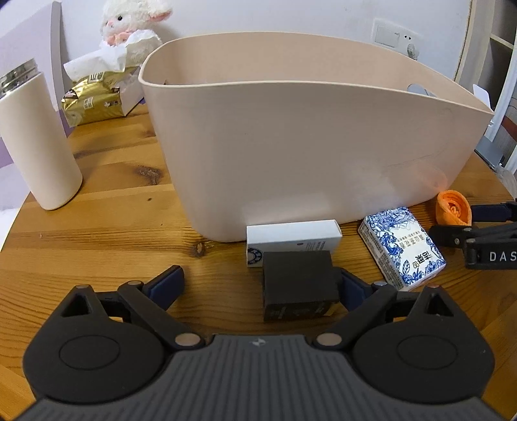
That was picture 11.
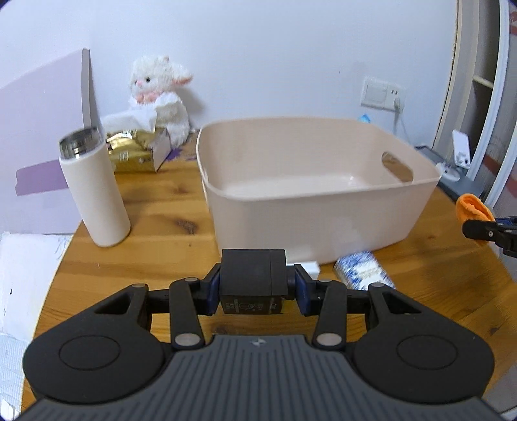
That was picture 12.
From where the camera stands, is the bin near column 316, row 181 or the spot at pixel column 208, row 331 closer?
The spot at pixel column 208, row 331
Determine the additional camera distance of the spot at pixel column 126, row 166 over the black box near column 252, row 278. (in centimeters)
Roughly 29.4 cm
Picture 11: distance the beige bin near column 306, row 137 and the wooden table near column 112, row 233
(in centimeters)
Roughly 17.0 cm
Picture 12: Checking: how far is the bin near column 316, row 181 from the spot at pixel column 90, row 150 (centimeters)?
Roughly 35.0 cm
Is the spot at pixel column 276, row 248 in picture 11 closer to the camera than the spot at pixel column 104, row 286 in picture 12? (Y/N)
Y
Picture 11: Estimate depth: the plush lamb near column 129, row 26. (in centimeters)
Roughly 29.6 cm
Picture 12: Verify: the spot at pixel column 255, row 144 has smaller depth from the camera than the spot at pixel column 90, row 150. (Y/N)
N
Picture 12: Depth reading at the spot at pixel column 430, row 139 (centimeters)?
Roughly 74.7 cm
